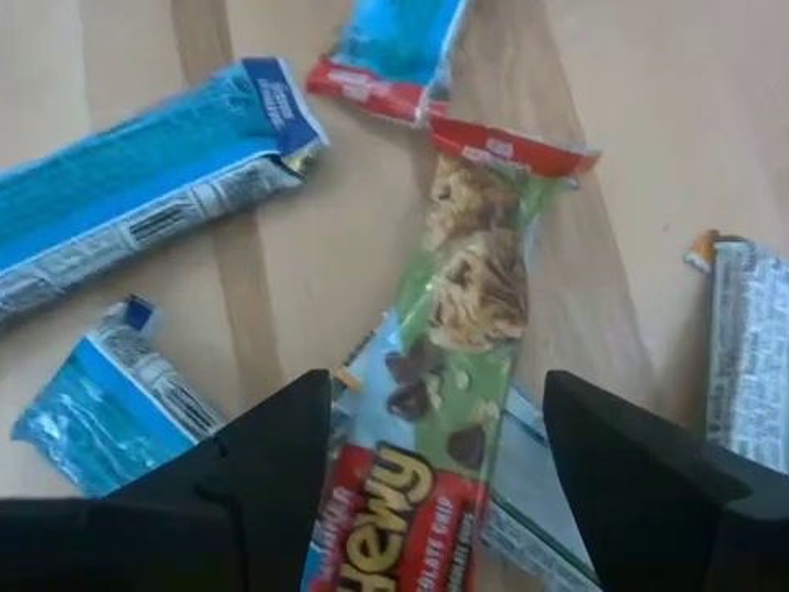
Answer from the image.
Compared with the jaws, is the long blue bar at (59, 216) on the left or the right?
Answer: The long blue bar at (59, 216)? left.
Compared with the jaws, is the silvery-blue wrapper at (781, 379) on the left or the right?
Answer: The silvery-blue wrapper at (781, 379)? right.
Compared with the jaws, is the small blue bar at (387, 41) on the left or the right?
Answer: The small blue bar at (387, 41)? left.
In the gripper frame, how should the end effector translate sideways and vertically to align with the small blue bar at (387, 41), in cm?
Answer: It's 1.1 cm left and 7.0 cm up in the gripper's frame.
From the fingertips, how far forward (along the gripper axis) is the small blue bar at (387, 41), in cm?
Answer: Close to 5.5 cm.
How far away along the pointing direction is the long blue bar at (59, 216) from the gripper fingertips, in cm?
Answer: Looks like 2.6 cm.
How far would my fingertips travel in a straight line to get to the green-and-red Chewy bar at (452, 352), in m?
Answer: Approximately 0.008 m.
